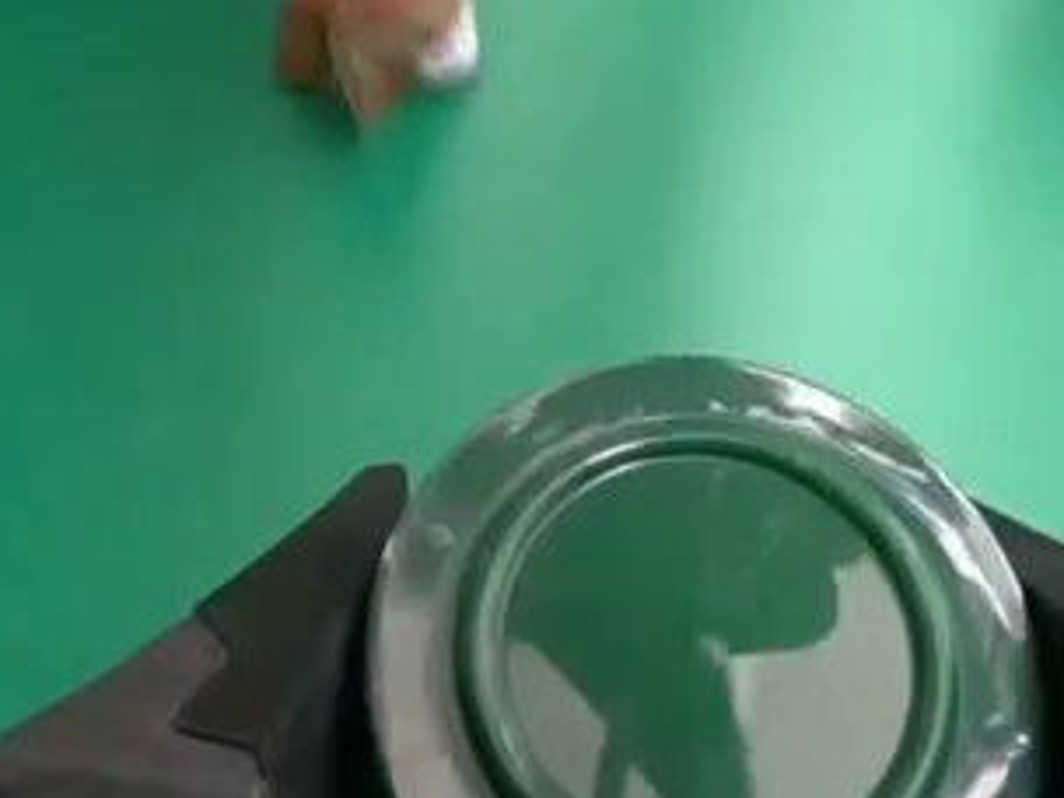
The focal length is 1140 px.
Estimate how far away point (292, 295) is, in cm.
21.8
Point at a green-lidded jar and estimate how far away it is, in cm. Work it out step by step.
Location: (708, 691)
Edge pixels: (372, 652), (1027, 652)
Span in pixels = 1027 - 372 = 655 px
Actual span ≈ 4.4 cm
Depth = focal length × actual span / span in pixels = 1140 × 4.4 / 655 = 7.7 cm
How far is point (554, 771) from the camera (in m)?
0.073
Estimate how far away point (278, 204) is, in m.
0.227
